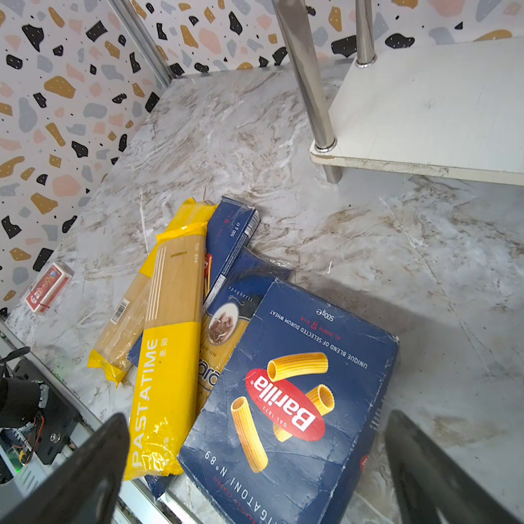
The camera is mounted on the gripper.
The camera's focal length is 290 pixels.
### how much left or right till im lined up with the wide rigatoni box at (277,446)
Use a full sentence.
To line the gripper up with the wide rigatoni box at (277,446), it needs to move 1.6 centimeters right.

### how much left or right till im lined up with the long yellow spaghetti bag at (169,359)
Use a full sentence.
To line the gripper up with the long yellow spaghetti bag at (169,359), it needs to move 11.1 centimeters left.

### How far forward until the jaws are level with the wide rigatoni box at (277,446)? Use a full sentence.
Measured along the approach axis, the fingertips are short of the wide rigatoni box at (277,446) by 10.3 centimeters.

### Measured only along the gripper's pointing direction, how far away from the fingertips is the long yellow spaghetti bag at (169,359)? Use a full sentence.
Measured along the approach axis, the fingertips are short of the long yellow spaghetti bag at (169,359) by 21.1 centimeters.

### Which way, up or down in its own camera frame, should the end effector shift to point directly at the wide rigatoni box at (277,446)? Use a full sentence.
For the fingers to point right at the wide rigatoni box at (277,446), the wrist-cam view says move down.

